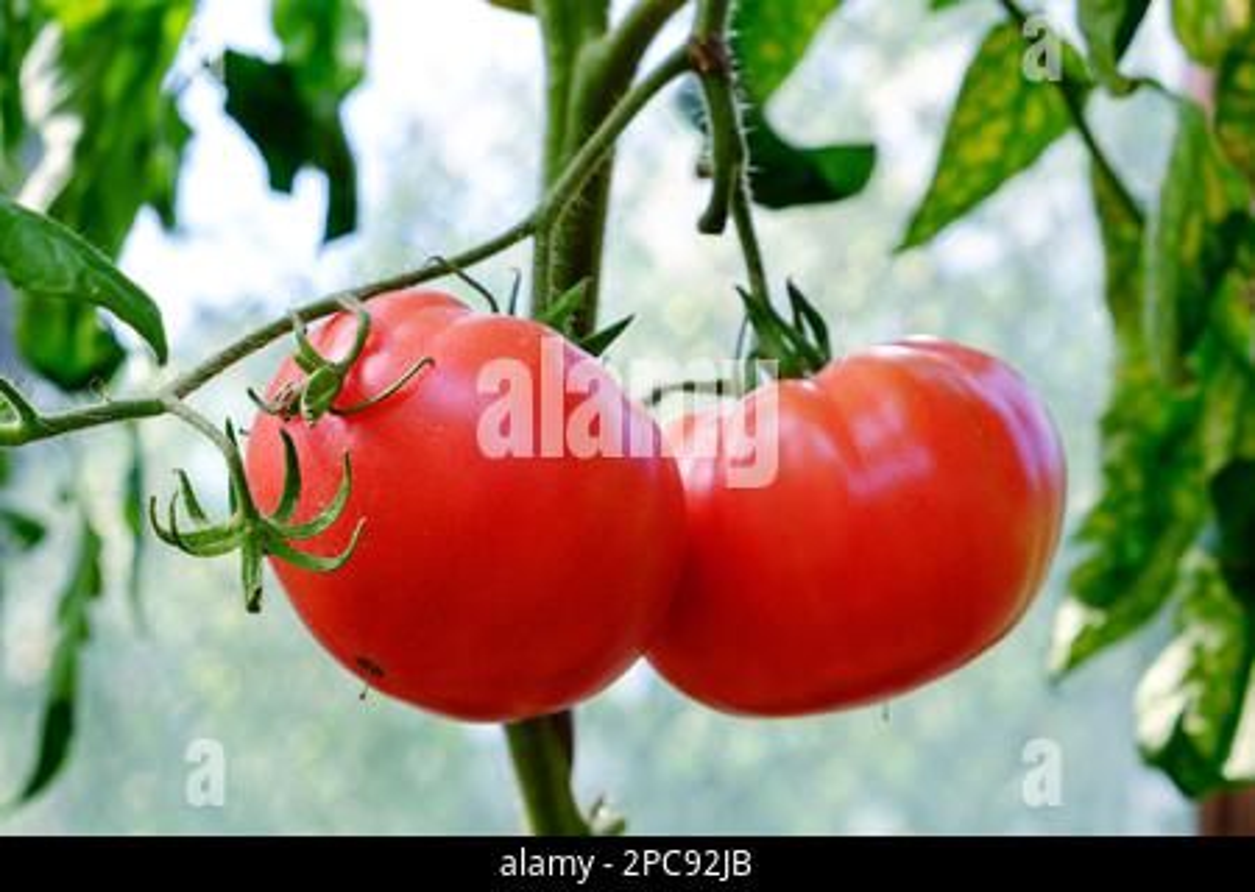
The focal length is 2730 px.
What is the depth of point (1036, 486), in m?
0.533
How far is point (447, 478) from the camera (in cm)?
47.6
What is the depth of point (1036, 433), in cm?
53.8
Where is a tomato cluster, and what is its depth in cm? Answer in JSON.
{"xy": [656, 528], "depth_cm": 49.7}
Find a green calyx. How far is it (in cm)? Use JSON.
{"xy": [255, 522], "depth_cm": 45.2}
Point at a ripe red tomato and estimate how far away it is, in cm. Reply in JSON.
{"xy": [472, 522], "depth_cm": 47.7}
